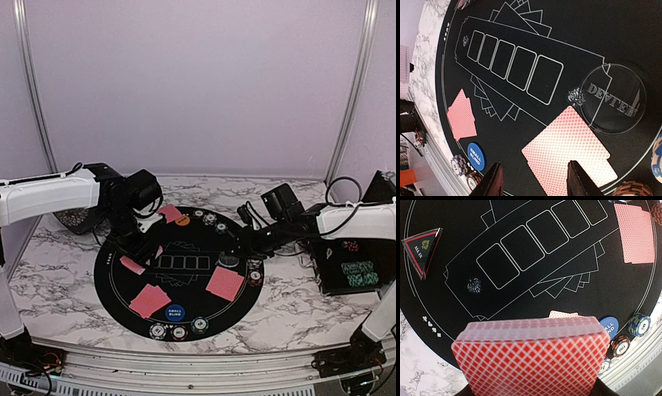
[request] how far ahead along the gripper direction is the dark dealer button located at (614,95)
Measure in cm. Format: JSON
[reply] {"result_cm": 5.7}
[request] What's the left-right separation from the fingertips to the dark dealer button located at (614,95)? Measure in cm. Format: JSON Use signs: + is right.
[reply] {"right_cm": 6.8}
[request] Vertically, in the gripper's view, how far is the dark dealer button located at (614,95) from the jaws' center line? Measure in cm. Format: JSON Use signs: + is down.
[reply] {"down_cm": -1.7}
